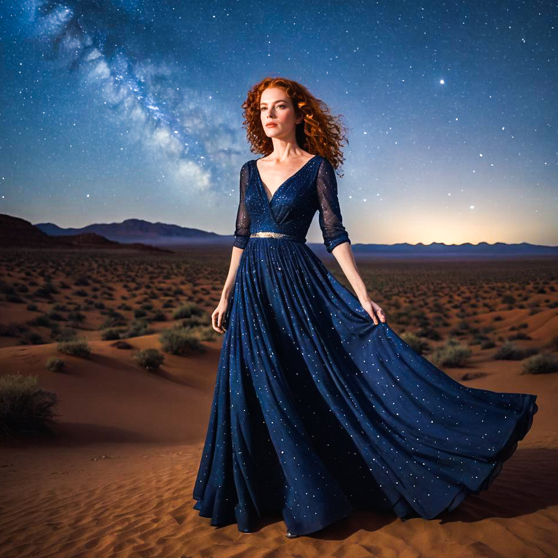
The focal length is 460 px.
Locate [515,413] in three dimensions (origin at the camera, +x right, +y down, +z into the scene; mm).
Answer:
(1371, 775, 2655)

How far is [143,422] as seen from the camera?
26.3 feet

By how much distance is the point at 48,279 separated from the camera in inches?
1144

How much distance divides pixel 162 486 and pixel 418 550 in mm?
2636

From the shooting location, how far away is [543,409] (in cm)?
819

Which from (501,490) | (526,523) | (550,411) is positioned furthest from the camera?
(550,411)

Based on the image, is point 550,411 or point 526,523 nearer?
point 526,523

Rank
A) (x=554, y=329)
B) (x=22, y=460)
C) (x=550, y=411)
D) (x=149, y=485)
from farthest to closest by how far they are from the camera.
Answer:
(x=554, y=329)
(x=550, y=411)
(x=22, y=460)
(x=149, y=485)

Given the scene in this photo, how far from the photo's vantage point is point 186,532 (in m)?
3.08

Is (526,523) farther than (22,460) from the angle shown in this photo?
No

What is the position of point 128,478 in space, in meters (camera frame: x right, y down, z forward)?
(-1.60, 2.12, 4.92)

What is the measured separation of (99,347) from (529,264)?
267ft

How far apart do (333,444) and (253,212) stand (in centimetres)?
165

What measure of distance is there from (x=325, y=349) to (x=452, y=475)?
102cm

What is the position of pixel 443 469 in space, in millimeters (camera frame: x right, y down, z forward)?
(951, 1097, 2652)

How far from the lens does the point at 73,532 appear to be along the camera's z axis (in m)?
3.40

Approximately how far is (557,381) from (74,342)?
1046 centimetres

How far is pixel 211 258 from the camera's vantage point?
74.8 meters

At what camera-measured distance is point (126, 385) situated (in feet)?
31.0

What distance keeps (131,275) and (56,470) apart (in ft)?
109

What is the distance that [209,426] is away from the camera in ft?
10.00

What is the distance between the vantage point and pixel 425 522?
2.85 metres

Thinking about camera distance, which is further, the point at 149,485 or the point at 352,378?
the point at 149,485
